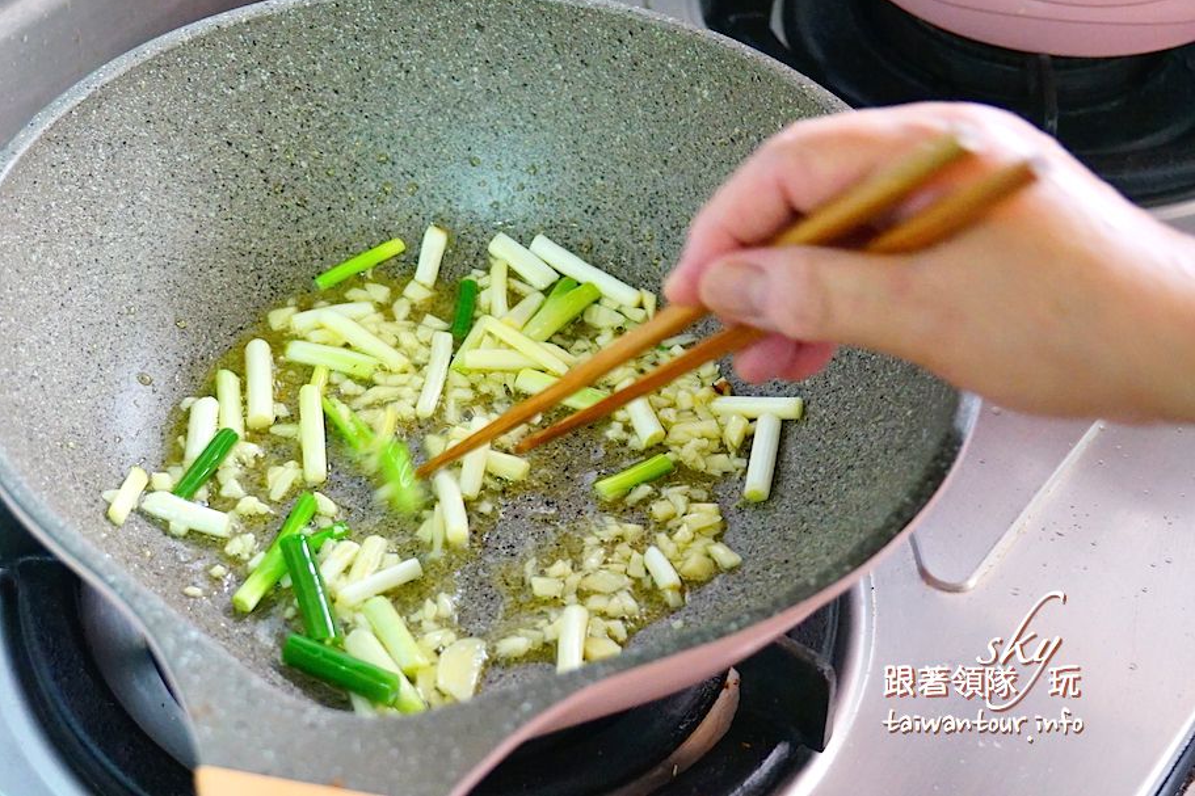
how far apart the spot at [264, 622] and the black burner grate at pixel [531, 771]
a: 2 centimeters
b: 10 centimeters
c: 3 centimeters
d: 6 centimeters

b

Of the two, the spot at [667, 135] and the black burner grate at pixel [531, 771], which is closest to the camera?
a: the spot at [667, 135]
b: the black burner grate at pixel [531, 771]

b

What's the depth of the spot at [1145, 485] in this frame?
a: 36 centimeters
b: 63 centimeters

b

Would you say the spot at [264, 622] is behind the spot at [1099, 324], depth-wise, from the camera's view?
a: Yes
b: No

a

